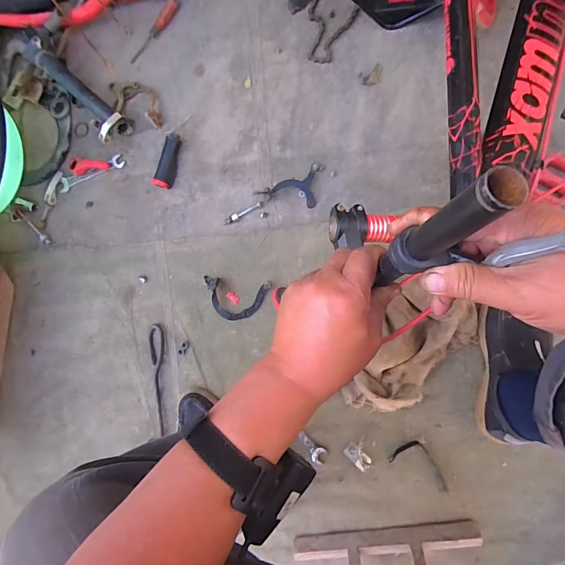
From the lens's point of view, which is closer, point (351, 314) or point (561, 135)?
point (351, 314)

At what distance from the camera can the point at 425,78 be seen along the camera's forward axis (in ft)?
2.134

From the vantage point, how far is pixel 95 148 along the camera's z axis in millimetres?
750

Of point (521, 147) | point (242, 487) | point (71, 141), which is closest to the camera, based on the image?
point (242, 487)

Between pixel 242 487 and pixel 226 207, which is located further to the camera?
pixel 226 207

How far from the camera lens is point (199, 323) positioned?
0.731m

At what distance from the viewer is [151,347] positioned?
2.456 ft

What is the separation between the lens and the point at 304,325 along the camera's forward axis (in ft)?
0.932

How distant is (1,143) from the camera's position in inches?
23.33

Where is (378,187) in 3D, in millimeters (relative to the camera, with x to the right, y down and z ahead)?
(171, -169, 661)

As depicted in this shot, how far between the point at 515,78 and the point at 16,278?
94.9cm

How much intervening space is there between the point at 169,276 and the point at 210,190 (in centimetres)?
18.6

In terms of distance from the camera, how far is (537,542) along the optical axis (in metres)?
0.618

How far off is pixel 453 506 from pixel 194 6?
102.9cm

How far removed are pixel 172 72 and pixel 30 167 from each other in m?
0.346

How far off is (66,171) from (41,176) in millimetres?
53

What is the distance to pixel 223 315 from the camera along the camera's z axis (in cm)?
72.1

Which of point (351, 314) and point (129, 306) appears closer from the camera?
point (351, 314)

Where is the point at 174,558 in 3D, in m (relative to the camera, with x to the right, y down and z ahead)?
(-0.065, 0.167, 0.226)

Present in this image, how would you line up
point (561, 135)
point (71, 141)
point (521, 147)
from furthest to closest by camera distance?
point (71, 141) > point (561, 135) > point (521, 147)

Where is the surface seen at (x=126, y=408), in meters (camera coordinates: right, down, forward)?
(-0.317, 0.256, 0.759)

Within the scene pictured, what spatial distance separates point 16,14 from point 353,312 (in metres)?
0.861

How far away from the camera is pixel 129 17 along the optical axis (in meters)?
0.721
